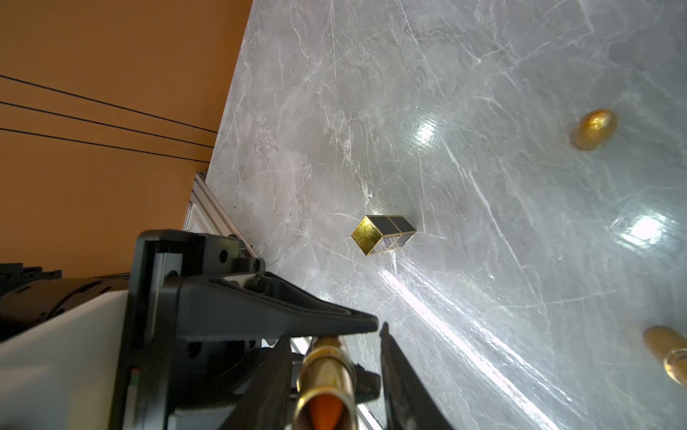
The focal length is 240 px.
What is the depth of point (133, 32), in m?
0.387
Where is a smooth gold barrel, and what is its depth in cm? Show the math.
Location: (327, 372)
Endpoints: (297, 383), (355, 383)
Apparent size = 355 - 297 = 58 px
Physical size ≈ 2.0 cm
Distance = focal length × physical size / apparent size = 240 × 2.0 / 58 = 8.3 cm
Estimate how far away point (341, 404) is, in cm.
7.4
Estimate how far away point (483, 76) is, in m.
0.212
